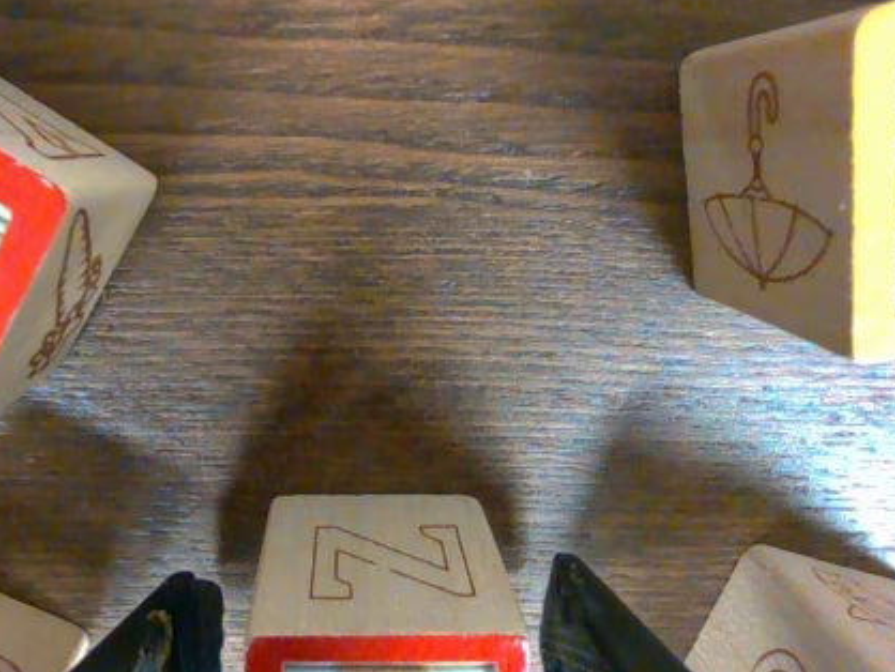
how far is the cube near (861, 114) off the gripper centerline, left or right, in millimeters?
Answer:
43 to the right
